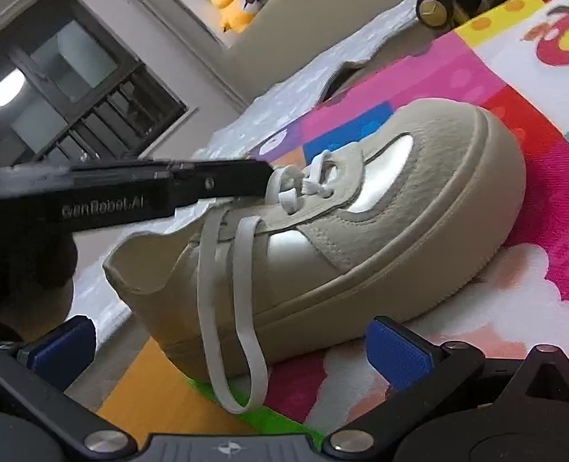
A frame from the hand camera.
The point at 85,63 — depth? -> The point at 85,63 sits about 2.683 m away.
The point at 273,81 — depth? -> The point at 273,81 sits about 2.004 m away.
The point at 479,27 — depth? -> The point at 479,27 sits about 0.335 m away.
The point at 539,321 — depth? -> The point at 539,321 sits about 0.126 m away.
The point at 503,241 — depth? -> The point at 503,241 sits about 0.157 m away.
